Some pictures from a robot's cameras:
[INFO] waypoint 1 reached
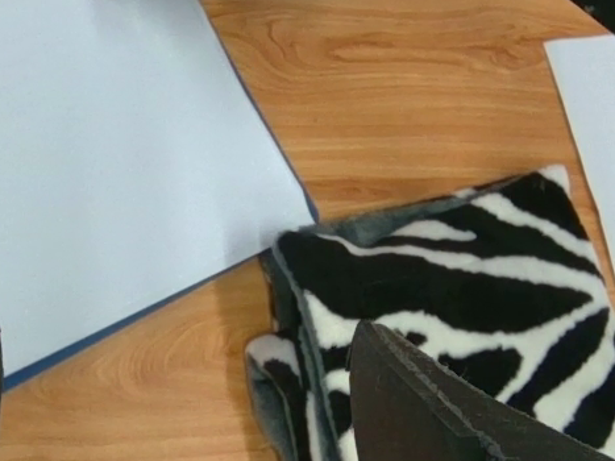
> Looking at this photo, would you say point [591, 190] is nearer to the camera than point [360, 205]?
no
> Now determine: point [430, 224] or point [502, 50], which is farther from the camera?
point [502, 50]
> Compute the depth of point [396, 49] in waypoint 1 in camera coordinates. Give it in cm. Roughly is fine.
58 centimeters
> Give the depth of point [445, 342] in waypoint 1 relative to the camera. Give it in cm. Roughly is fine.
49 centimeters
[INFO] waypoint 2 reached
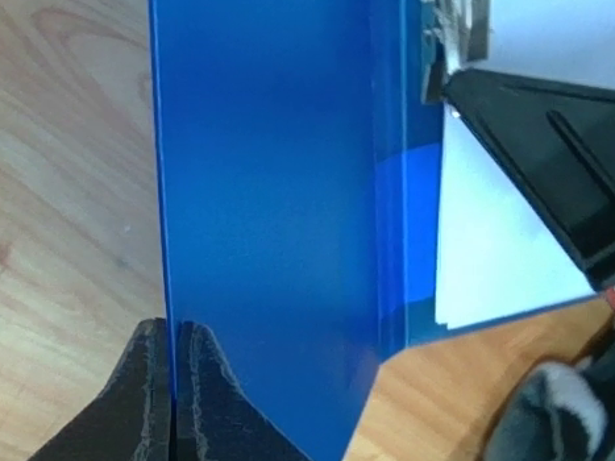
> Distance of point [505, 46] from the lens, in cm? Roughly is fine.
35 centimeters
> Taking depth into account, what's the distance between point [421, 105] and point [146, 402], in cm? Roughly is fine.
26 centimeters
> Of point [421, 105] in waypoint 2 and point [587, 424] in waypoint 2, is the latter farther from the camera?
yes
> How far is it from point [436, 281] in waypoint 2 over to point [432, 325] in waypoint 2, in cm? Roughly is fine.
2 centimeters
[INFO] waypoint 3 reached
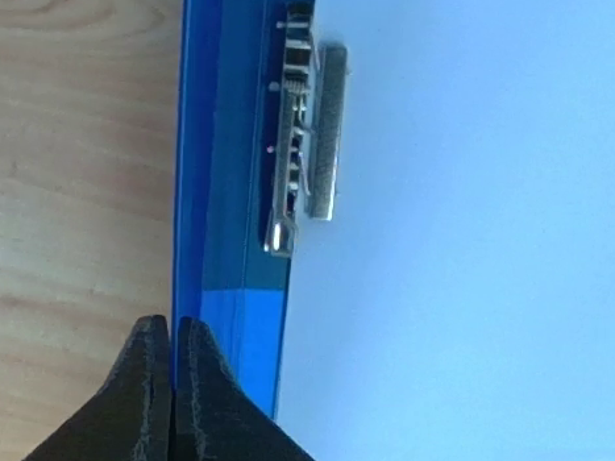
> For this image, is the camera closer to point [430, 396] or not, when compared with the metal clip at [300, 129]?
no
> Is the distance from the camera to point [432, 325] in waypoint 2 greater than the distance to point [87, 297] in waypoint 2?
yes
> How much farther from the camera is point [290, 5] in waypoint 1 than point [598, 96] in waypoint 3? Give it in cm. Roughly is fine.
18 centimeters
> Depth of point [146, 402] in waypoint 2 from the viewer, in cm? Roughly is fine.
10 centimeters
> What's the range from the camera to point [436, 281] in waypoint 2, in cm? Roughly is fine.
37 centimeters
